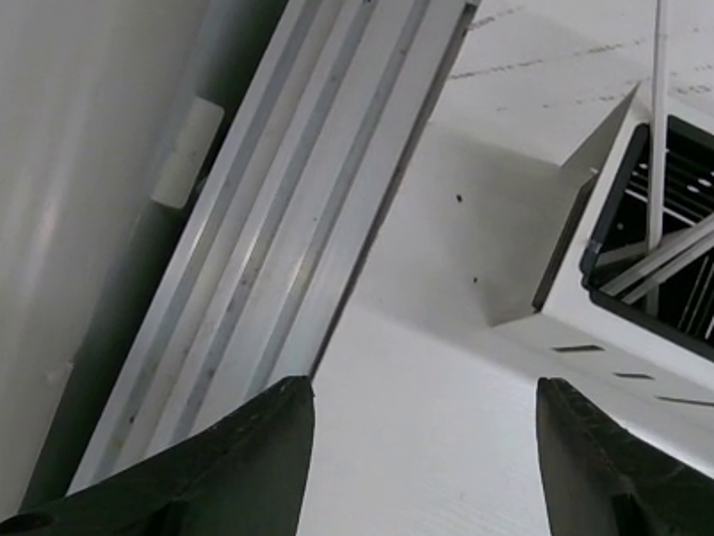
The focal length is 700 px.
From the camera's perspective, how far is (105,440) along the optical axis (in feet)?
1.400

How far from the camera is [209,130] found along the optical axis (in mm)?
499

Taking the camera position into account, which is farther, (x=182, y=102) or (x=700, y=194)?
(x=182, y=102)

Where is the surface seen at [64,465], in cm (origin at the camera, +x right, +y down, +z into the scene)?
(-17.9, 12.2, 44.5)

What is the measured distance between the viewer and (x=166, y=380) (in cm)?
42.2

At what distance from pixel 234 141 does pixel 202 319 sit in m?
0.112

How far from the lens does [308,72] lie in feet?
1.473

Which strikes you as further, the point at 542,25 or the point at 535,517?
the point at 542,25

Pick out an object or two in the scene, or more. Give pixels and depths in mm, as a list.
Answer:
- slotted aluminium rail [291,202]: 427 mm

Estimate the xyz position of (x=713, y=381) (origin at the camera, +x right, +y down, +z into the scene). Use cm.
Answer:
(14.2, 4.5, 26.0)

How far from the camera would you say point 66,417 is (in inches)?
17.61

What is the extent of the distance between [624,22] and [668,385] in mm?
241

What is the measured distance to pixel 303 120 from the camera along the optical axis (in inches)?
17.20

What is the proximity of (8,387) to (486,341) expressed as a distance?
27.7cm

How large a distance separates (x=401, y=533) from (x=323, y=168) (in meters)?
0.217

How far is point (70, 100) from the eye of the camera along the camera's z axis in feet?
1.420

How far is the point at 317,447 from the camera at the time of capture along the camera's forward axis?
387 millimetres

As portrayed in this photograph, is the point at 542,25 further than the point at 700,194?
Yes
